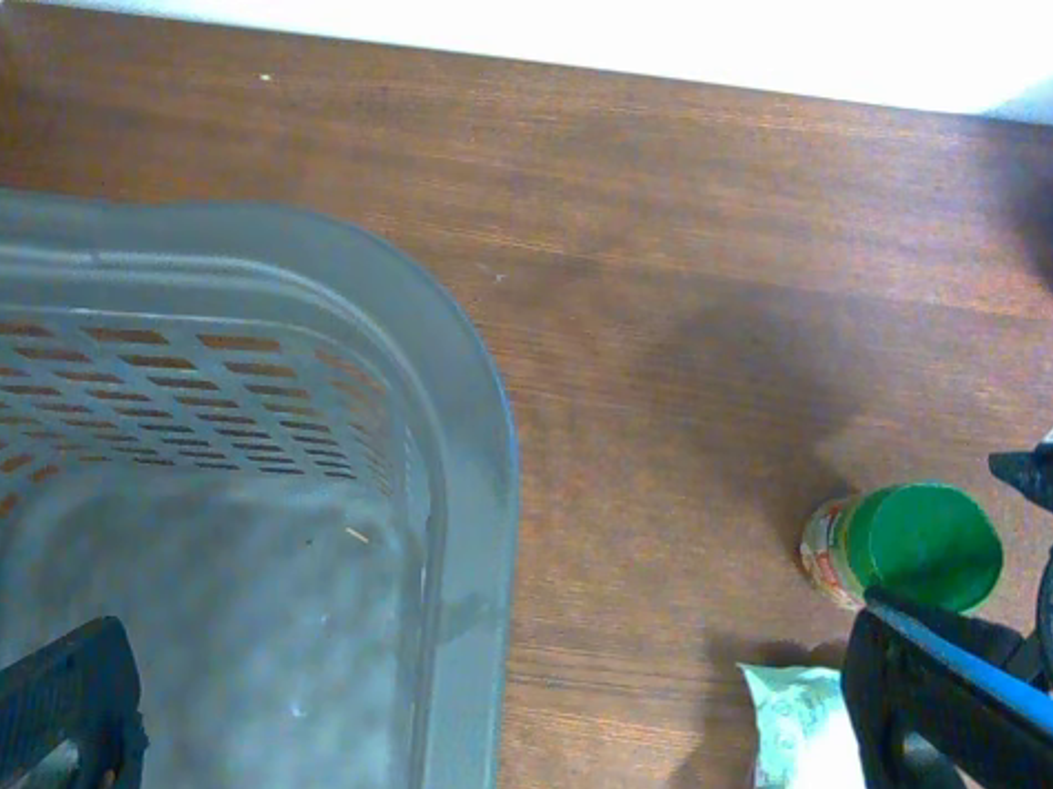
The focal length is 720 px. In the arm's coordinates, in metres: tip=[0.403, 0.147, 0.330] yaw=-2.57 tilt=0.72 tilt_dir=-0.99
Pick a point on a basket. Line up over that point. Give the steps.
Basket: pixel (446, 444)
Spot straight below the gripper: (491, 633)
Gap right in the picture: about -0.011 m
Gap up in the picture: about 0.042 m
Picture right, in the arm's axes = (cos(yaw), sin(yaw)) = (cos(-2.57), sin(-2.57)) = (-0.841, -0.541)
Picture up, in the arm's axes = (-sin(yaw), cos(yaw)) = (0.541, -0.841)
Move = gap right * picture right + gap up * picture up = -0.011 * (-0.841, -0.541) + 0.042 * (0.541, -0.841) = (0.032, -0.029) m
Goal = tip + move = (0.403, 0.147) + (0.032, -0.029) = (0.435, 0.118) m
Distance to move = sqrt(0.032^2 + (-0.029)^2) = 0.043 m
Already lined up (within 0.02 m)? 0.043 >= 0.02, so no
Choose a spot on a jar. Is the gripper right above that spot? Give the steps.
Jar: pixel (903, 550)
Spot straight below the gripper: (491, 633)
Gap right in the picture: about 0.201 m
Gap up in the picture: about 0.032 m
Picture right, in the arm's axes = (cos(yaw), sin(yaw)) = (cos(-2.57), sin(-2.57)) = (-0.841, -0.541)
Picture up, in the arm's axes = (-sin(yaw), cos(yaw)) = (0.541, -0.841)
Move = gap right * picture right + gap up * picture up = 0.201 * (-0.841, -0.541) + 0.032 * (0.541, -0.841) = (-0.152, -0.136) m
Goal = tip + move = (0.403, 0.147) + (-0.152, -0.136) = (0.251, 0.011) m
Distance to move = sqrt((-0.152)^2 + (-0.136)^2) = 0.204 m
Lined up (within 0.02 m)? 0.204 >= 0.02, so no
